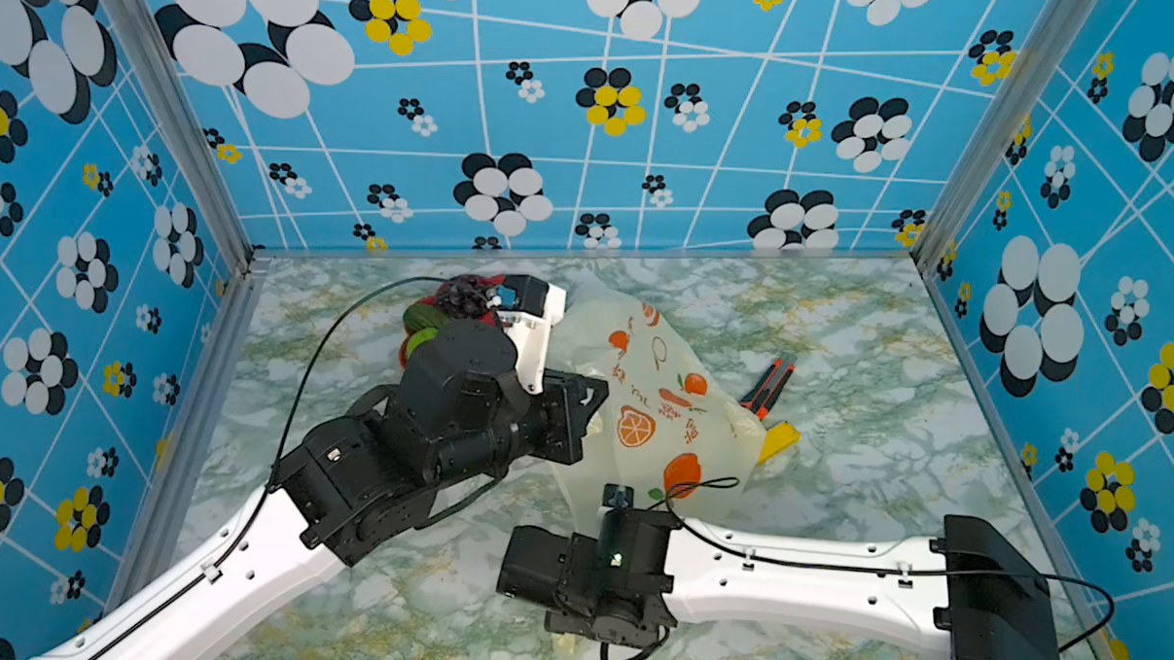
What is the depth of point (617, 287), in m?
1.196
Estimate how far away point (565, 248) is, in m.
1.271
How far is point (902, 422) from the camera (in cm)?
102.0
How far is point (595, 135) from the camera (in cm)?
109.8
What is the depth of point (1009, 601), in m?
0.474
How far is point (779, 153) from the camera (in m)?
1.114
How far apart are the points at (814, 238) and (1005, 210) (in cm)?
28.1
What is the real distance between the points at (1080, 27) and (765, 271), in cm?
51.7
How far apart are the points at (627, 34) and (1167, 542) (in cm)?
88.1
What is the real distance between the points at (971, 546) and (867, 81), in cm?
77.1
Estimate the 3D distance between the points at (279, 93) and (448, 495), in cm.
62.3
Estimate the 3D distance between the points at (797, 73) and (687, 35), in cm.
17.3
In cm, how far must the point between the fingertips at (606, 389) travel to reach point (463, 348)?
21.4
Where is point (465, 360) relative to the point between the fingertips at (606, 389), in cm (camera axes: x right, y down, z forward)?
-10.8, -3.7, -18.6
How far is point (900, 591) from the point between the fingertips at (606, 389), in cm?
28.0
